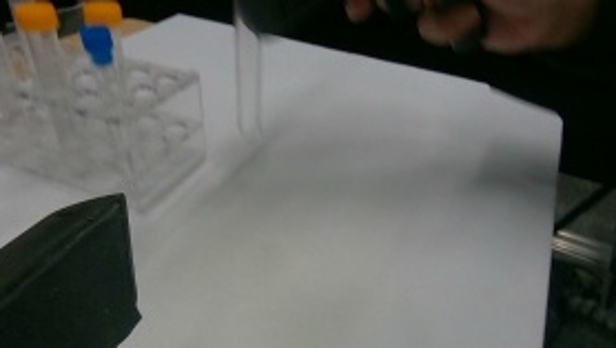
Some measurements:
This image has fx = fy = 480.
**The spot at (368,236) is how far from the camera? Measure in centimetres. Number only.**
32.0

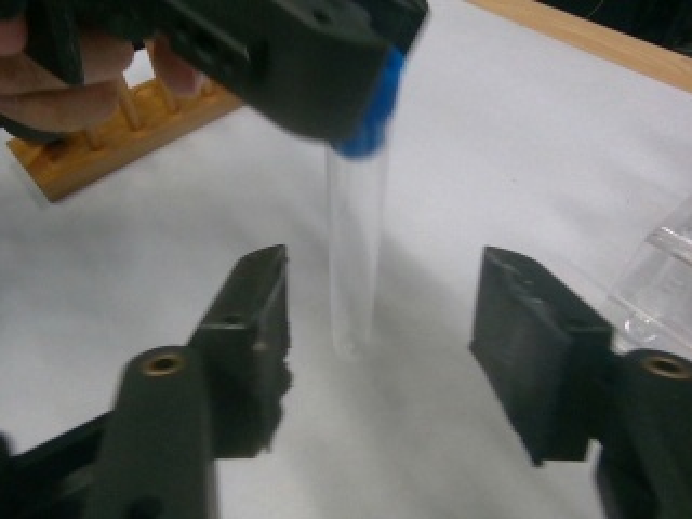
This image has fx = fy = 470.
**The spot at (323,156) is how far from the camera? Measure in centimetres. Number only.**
32.9

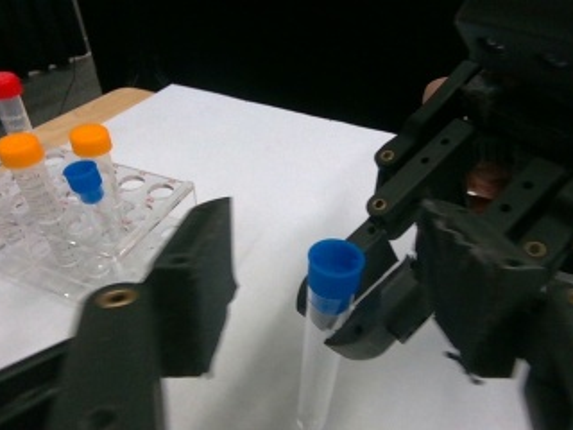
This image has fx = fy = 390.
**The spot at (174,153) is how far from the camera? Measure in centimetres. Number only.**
43.5

